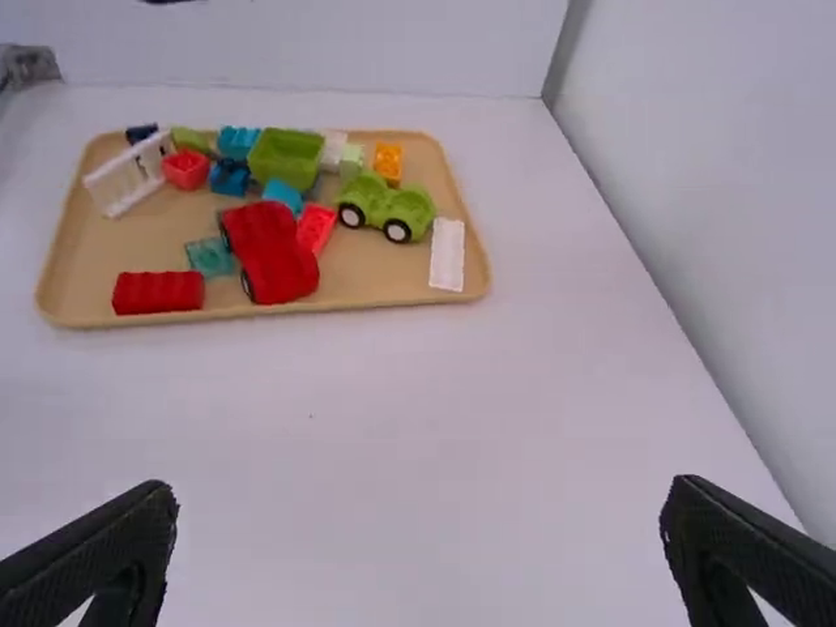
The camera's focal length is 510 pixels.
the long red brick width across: 34 mm
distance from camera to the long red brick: 400 mm
